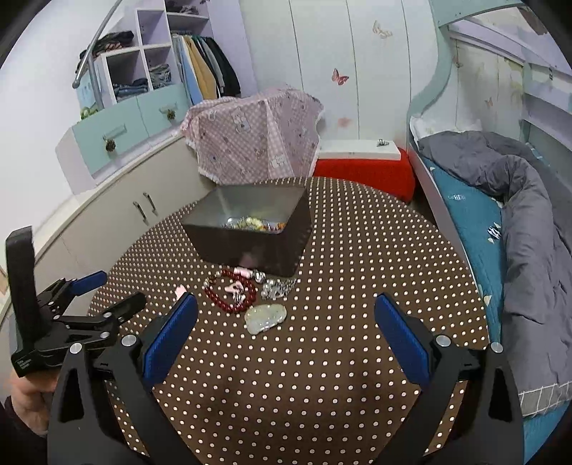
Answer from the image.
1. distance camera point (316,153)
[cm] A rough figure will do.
138 centimetres
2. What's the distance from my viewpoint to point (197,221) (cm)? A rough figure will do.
28 centimetres
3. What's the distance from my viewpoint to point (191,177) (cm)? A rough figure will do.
108 centimetres
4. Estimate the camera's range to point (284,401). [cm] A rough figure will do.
14 centimetres
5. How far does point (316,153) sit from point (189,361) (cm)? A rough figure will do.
140 centimetres
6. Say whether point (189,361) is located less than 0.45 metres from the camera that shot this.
yes
